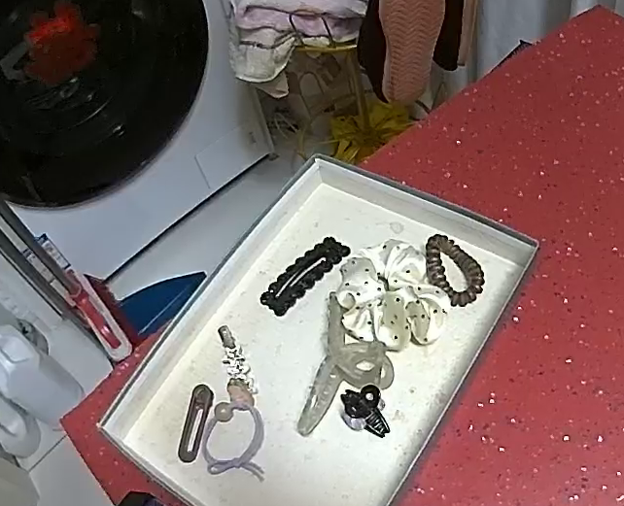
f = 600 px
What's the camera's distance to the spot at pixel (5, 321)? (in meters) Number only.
1.115
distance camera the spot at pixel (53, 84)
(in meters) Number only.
0.907
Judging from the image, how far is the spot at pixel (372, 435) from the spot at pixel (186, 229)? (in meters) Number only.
0.989
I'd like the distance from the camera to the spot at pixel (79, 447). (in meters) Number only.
0.440
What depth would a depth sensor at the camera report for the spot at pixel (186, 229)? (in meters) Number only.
1.317
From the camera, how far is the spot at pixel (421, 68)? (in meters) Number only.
0.823
